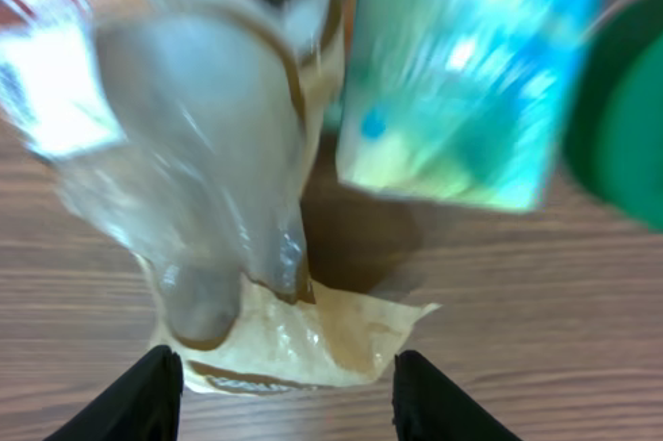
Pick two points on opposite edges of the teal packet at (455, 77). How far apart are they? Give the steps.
Actual size ~ 5.4 cm
Opposite edges: (347, 65), (573, 92)
Size in pixels = sqrt((573 - 347)**2 + (92 - 65)**2) = 228 px
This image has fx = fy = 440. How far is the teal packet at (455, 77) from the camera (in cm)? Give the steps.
Depth = focal length * actual size / size in pixels = 440 * 5.4 / 228 = 10.4 cm
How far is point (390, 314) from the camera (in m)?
0.166
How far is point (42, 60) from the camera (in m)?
0.136
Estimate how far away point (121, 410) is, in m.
0.065
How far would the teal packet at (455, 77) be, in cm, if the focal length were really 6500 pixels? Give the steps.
Depth = focal length * actual size / size in pixels = 6500 * 5.4 / 228 = 153.9 cm
